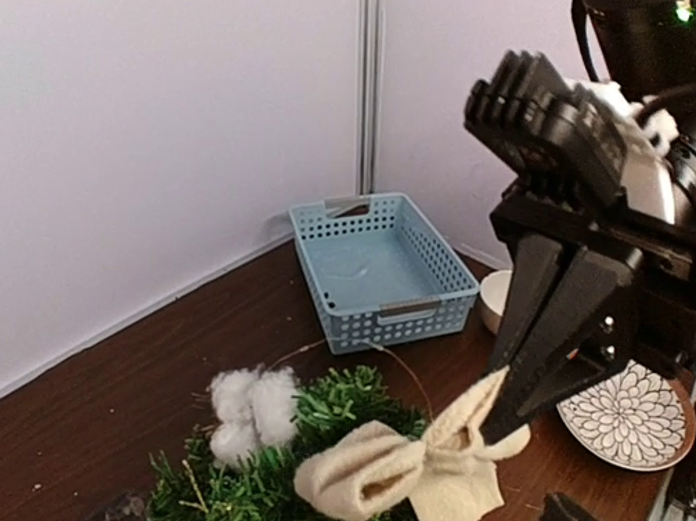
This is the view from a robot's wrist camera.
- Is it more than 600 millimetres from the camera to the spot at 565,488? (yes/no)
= No
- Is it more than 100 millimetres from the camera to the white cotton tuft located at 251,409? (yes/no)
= Yes
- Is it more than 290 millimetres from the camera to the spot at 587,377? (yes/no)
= No
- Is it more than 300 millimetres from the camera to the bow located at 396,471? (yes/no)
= No
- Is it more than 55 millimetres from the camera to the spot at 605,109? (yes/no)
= Yes
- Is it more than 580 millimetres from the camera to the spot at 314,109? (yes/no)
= Yes
